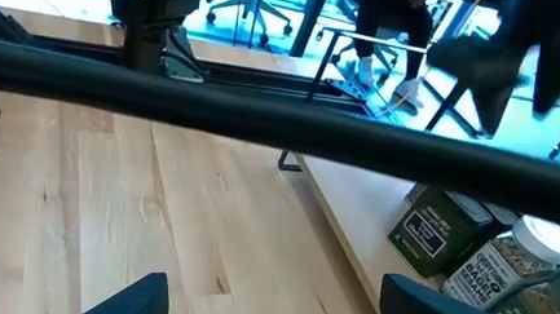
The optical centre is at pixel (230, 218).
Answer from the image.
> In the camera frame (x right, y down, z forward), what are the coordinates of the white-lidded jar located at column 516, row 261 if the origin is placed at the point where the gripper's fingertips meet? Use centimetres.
(21.2, 1.5, 22.2)
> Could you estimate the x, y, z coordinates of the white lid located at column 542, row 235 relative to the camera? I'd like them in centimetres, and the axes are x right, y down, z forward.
(23.6, 1.3, 32.1)
